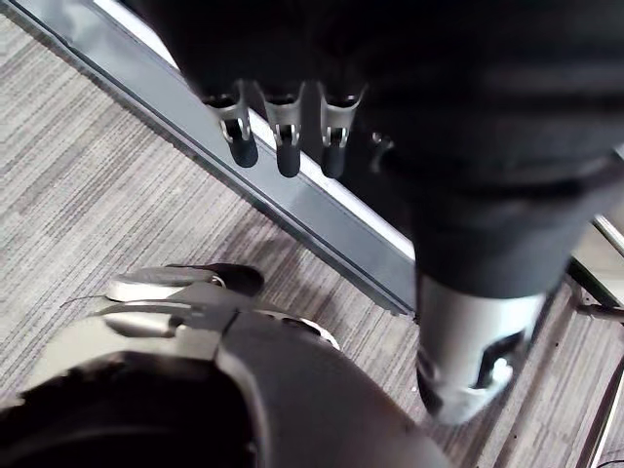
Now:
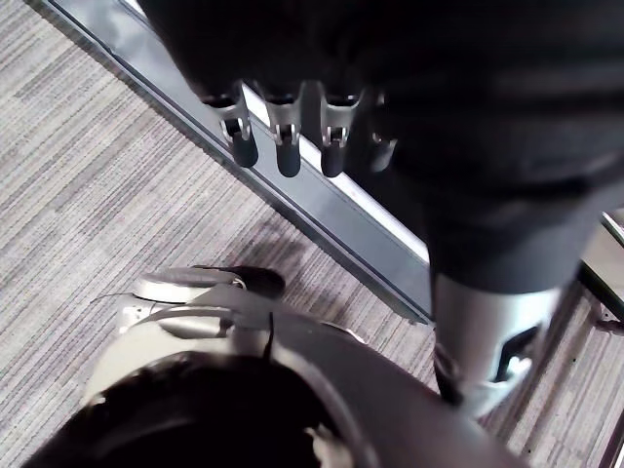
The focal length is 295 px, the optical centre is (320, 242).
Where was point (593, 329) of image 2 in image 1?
[574, 313]
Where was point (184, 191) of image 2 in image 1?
[155, 188]
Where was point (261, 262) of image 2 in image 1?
[239, 259]
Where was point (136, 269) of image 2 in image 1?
[106, 271]
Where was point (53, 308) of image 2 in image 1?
[21, 314]
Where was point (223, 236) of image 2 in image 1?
[198, 233]
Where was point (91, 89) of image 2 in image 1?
[52, 85]
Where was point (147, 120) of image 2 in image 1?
[113, 115]
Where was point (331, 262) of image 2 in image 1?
[311, 256]
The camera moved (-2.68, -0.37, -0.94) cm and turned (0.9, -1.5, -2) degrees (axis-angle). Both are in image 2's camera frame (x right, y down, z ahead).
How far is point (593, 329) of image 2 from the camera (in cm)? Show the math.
Same point in image 1: (574, 313)
Lens distortion: small
With the camera's turn undone = (574, 313) rotated by (-0.9, 1.5, 2) degrees = (586, 329)
Disparity in x = 586 − 593 = -7 px, too small to triangulate
Depth ≈ 72.3 cm
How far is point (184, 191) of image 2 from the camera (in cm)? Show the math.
Same point in image 1: (155, 188)
Lens distortion: small
With the camera's turn undone = (155, 188) rotated by (-0.9, 1.5, 2) degrees = (167, 188)
Disparity in x = 167 − 184 = -17 px
Pixels from centre = 167 − 320 = -153 px
Depth = (focal length × move right − pixels from centre × move ahead) / disparity = (295 × (-2.68) − (-153) × (-0.94)) / (-17) = (-790.6 − 143.82) / (-17) = -934.42 / (-17) = 55.0 cm
